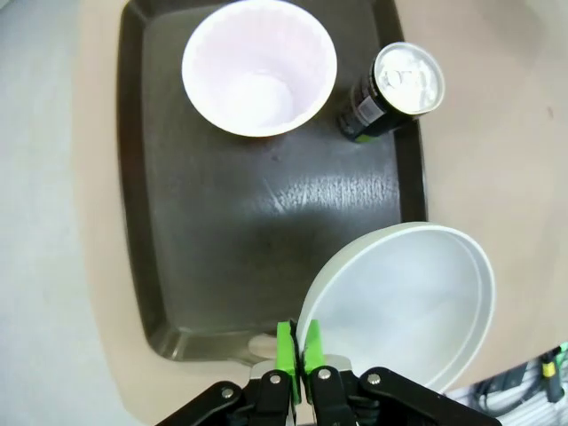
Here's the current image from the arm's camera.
<question>Which of point 180,292 and point 502,382 is the camera farther from?</question>
<answer>Point 502,382</answer>
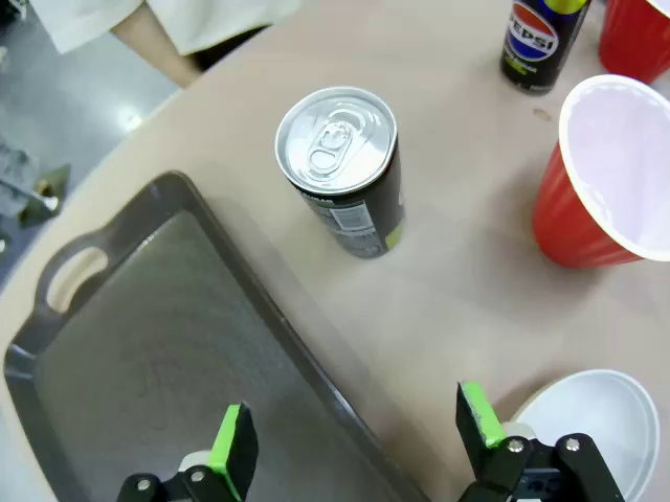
<question>Which of point 64,91 and point 20,319 is the camera farther from?</question>
<answer>Point 64,91</answer>
